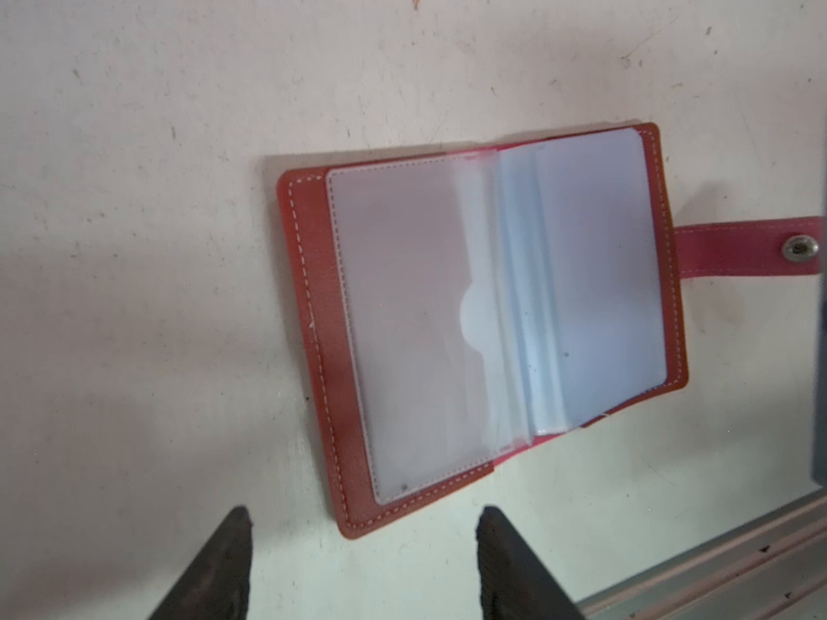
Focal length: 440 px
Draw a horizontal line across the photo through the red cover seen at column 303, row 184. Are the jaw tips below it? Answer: Yes.
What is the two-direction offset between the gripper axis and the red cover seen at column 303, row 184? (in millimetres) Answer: To line the gripper up with the red cover seen at column 303, row 184 in its own frame, it should move 15 millimetres left and 58 millimetres up.
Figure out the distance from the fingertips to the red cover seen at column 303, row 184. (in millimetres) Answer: From the fingertips, the distance to the red cover seen at column 303, row 184 comes to 82 millimetres.
